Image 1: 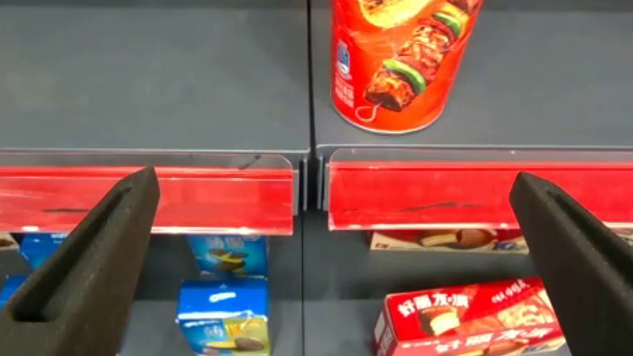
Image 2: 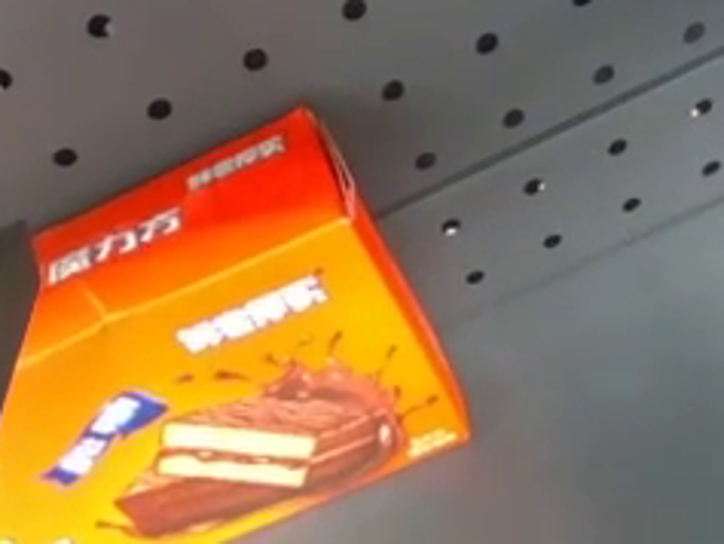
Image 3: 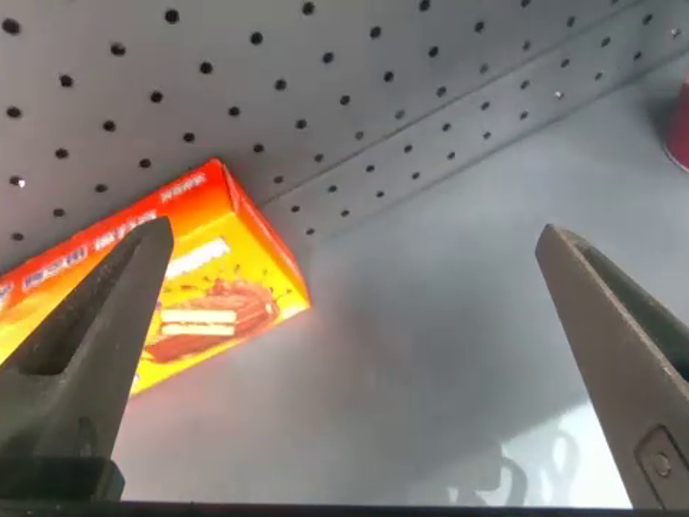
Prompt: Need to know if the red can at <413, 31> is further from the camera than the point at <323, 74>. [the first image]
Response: No.

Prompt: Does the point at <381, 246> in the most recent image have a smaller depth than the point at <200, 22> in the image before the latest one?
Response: No.

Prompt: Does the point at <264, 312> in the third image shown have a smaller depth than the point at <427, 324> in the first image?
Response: Yes.

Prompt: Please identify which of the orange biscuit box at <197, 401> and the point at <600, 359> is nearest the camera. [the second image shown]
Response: The orange biscuit box at <197, 401>.

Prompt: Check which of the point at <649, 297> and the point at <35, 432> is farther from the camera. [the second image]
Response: The point at <649, 297>.

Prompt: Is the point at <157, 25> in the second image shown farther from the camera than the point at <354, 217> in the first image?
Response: No.

